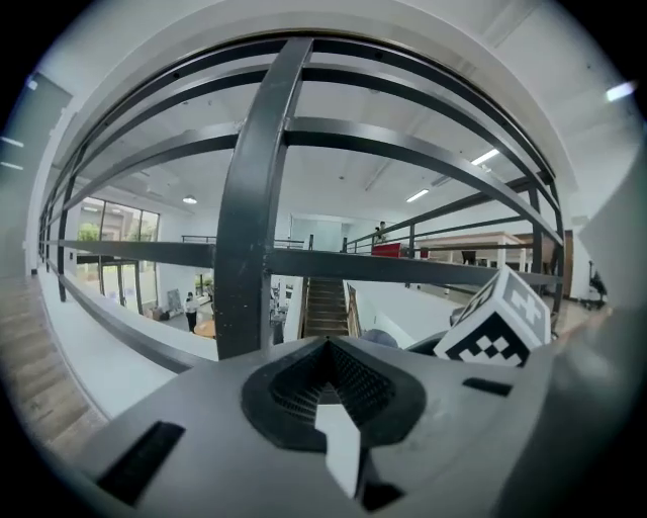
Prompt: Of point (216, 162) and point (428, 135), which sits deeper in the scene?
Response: point (216, 162)

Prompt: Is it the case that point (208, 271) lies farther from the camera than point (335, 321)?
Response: yes

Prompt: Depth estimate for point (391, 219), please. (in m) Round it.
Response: about 6.6 m

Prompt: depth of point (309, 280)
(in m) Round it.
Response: about 5.6 m

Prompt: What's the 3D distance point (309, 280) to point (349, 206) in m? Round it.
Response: about 3.6 m

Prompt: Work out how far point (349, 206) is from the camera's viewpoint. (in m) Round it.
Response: about 6.5 m

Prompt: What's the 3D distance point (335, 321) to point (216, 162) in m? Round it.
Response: about 6.7 m

